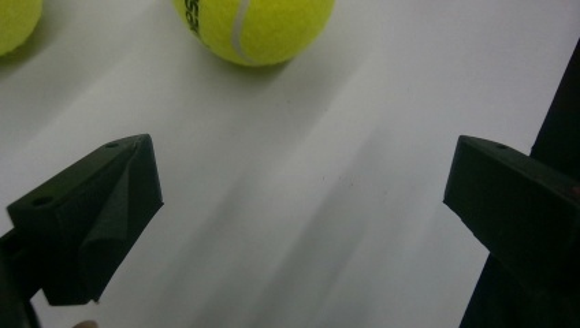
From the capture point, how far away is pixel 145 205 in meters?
0.081

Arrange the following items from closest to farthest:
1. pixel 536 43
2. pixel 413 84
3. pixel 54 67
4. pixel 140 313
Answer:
pixel 140 313 < pixel 54 67 < pixel 413 84 < pixel 536 43

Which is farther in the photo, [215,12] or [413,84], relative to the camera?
[413,84]

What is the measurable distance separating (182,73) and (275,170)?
0.206 ft

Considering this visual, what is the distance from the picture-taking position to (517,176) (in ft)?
0.220

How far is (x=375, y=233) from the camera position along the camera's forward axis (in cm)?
12.9

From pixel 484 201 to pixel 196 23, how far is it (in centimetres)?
10.7

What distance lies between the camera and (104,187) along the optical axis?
64mm

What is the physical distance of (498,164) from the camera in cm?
7.2

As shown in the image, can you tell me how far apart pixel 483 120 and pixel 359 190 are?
3.16 inches

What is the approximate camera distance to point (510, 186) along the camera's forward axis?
0.227 feet

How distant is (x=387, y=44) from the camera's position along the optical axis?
0.518 feet

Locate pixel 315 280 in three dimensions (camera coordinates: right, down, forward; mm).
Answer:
(11, 48, 120)

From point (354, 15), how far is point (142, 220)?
146mm

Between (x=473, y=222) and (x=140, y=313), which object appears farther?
(x=140, y=313)

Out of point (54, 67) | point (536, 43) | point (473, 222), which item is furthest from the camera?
point (536, 43)

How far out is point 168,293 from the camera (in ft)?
0.363

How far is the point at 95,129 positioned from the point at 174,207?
4.8cm

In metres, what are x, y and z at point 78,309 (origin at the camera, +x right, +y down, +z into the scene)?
(-0.075, 0.053, 0.105)

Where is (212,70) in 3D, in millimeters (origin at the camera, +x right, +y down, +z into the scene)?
(-36, -44, 139)

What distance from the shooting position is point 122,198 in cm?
7.0

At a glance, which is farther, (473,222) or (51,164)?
(51,164)
